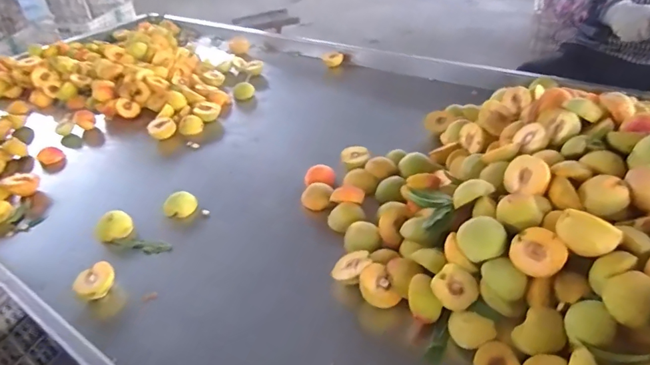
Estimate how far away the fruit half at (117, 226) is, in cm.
84.8
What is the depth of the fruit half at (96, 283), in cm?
73.4
